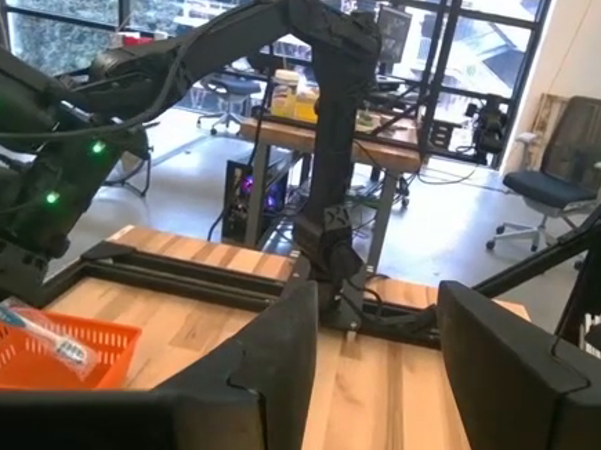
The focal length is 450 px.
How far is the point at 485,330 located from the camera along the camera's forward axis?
7.6 cm

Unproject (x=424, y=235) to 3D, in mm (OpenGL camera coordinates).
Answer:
(910, -75, -3199)

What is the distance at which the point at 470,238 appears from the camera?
3.24m

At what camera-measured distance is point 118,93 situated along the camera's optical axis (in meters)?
0.41

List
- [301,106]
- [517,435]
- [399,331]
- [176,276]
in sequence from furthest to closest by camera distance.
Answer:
1. [301,106]
2. [176,276]
3. [399,331]
4. [517,435]

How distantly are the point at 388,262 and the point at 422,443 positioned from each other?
7.455 ft

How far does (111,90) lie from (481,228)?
3.44 meters

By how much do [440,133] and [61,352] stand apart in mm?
2051

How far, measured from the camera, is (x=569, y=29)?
3.25m

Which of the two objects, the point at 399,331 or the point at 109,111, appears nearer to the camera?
the point at 109,111

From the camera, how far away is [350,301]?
0.65m

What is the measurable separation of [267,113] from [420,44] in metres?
2.03

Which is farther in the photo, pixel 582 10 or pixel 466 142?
pixel 582 10

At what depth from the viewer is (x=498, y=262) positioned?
2889 millimetres

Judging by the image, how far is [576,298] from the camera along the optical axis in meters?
0.58

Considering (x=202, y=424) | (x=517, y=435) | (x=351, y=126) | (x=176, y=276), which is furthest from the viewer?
(x=176, y=276)

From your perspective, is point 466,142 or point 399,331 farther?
point 466,142

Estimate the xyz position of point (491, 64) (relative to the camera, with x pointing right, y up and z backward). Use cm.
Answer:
(157.8, 133.5, -354.5)

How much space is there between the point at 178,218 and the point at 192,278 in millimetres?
2331

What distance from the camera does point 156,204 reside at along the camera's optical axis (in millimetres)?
3137

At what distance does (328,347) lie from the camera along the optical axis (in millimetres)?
632

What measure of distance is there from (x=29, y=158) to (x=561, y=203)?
2986 millimetres

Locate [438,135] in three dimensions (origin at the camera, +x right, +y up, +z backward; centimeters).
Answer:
(70.0, 45.1, -220.4)
